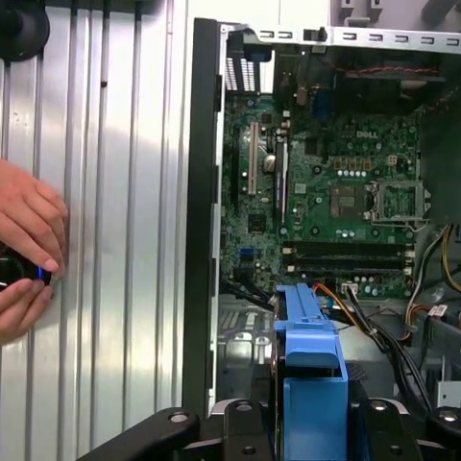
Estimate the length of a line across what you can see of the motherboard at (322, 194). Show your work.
Actual span: about 20.1 cm
Opposite edges: (317, 281), (327, 118)
Span in the image = sqrt((327 - 317)^2 + (281 - 118)^2) = 163 px
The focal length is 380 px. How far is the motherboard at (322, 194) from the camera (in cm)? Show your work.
Depth = focal length * actual span / span in the image = 380 * 20.1 / 163 = 46.9 cm
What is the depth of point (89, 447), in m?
0.48
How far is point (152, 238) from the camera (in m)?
0.48
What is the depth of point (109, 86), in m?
0.48
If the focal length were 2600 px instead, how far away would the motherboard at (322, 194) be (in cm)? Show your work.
Depth = focal length * actual span / span in the image = 2600 * 20.1 / 163 = 320.6 cm
